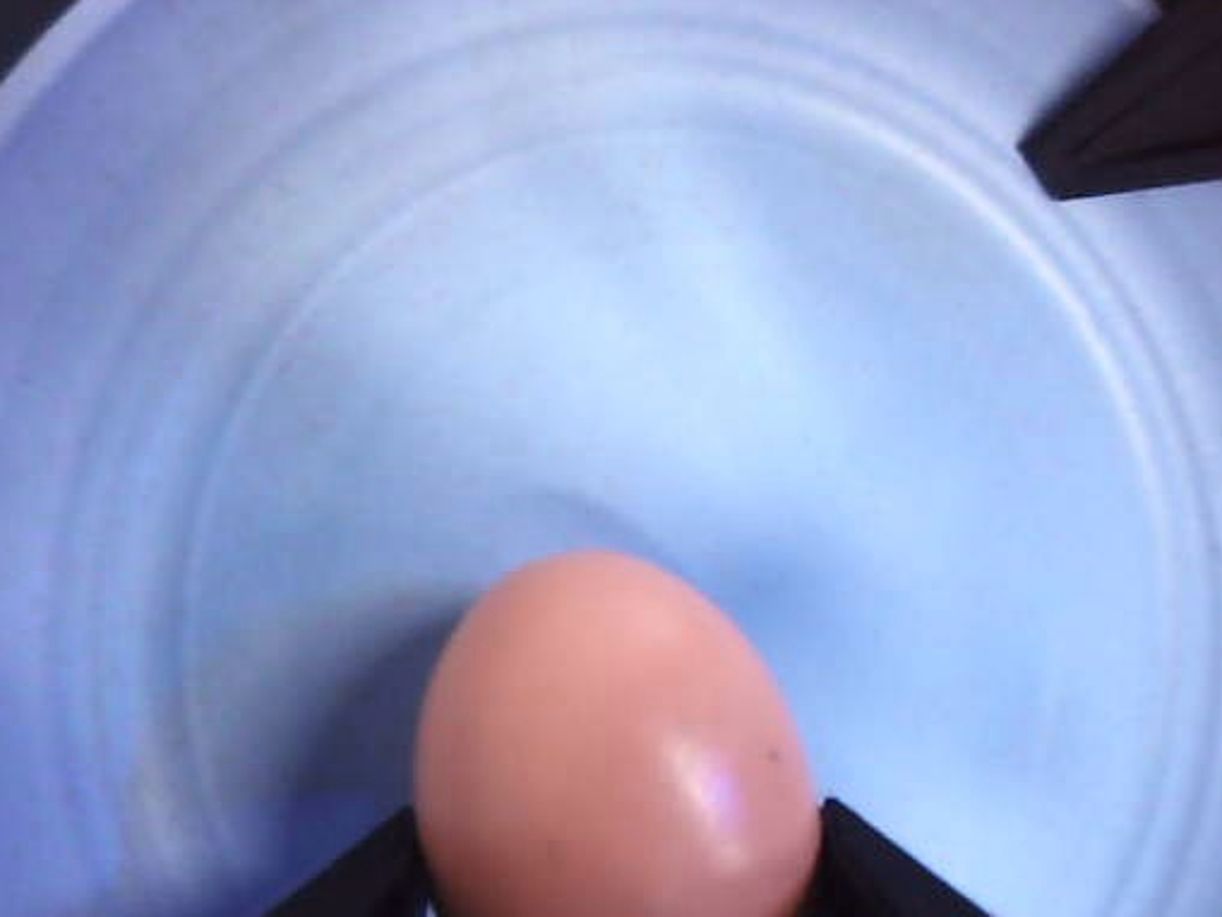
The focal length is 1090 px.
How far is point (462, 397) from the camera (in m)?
0.130
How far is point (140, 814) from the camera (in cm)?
11.3
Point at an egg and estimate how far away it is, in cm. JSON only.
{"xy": [618, 810], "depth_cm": 9.4}
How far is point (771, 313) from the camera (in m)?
0.142
